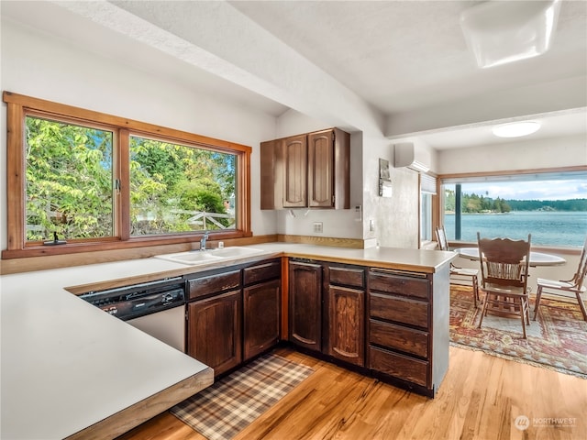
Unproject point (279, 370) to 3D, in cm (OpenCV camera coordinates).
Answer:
(-11, 119, 241)

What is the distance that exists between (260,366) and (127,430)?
2.10 m

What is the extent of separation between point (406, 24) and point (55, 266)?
266cm

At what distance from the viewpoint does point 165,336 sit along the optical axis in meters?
1.87

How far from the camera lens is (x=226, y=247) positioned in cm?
298

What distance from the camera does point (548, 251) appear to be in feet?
14.9

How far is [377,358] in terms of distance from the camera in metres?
2.25

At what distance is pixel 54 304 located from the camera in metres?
1.21

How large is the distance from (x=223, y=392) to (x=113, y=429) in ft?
5.99

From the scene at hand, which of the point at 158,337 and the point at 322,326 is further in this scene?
the point at 322,326

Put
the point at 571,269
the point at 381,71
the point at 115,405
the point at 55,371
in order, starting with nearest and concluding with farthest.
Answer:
the point at 115,405
the point at 55,371
the point at 381,71
the point at 571,269

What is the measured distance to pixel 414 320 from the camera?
208 centimetres

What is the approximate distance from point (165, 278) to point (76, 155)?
115cm

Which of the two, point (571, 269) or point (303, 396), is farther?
point (571, 269)

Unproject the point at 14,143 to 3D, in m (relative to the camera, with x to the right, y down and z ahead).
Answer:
(-1.68, -0.46, 1.83)

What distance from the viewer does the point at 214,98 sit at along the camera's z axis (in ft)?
9.65

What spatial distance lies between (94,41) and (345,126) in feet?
6.55

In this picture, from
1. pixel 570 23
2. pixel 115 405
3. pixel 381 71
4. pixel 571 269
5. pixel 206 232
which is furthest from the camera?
pixel 571 269

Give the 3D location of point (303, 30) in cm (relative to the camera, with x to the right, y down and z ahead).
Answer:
(6, -117, 189)

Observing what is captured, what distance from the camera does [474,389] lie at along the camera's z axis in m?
2.16

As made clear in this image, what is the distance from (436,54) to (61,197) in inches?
110

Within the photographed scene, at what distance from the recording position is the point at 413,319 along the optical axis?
2.08 m

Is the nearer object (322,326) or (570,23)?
(570,23)
